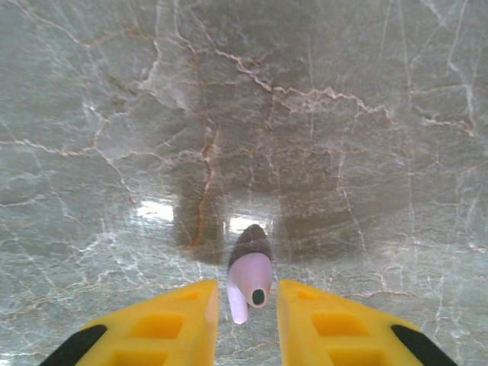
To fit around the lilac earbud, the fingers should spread 15 mm.
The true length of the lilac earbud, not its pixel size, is 24 mm.
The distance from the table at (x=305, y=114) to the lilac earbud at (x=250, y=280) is 52 mm.
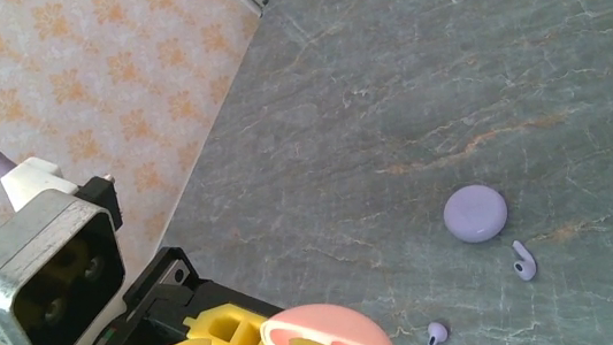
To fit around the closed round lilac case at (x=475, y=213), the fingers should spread 49 mm.
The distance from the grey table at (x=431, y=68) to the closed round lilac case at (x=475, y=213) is 191 mm.
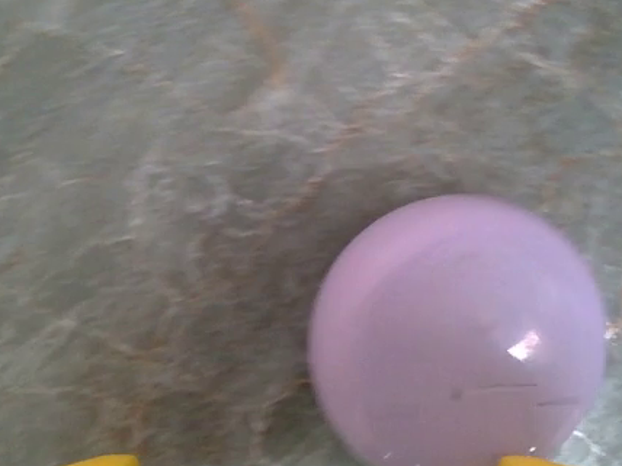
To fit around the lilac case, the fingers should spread 49 mm.
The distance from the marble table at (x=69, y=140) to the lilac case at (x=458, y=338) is 73 mm.
